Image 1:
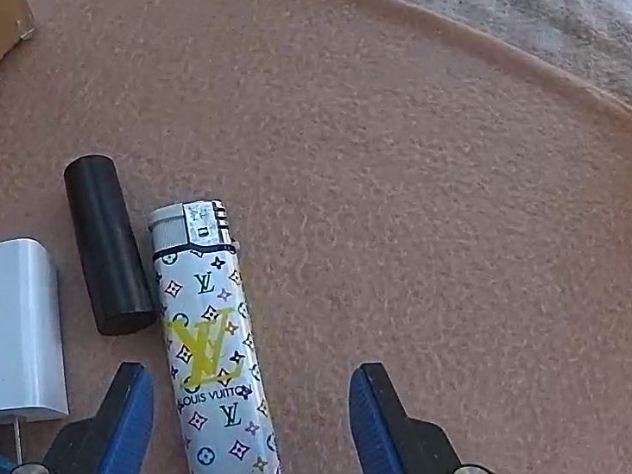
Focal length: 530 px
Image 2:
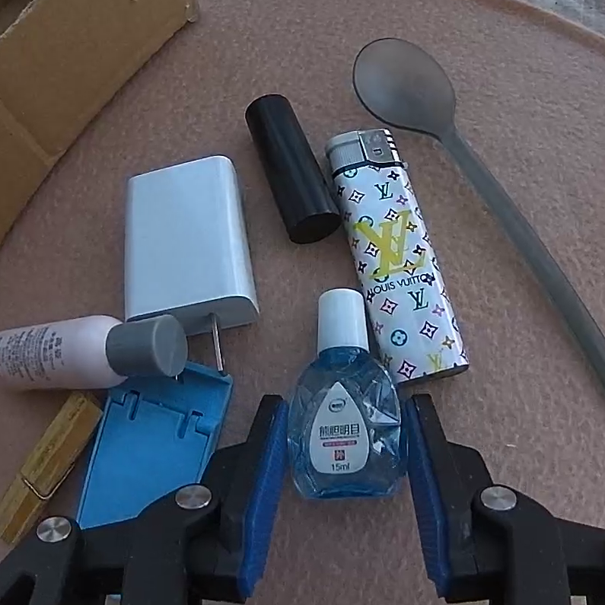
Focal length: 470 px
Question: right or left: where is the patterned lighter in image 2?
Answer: right

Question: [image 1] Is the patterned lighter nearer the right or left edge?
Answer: left

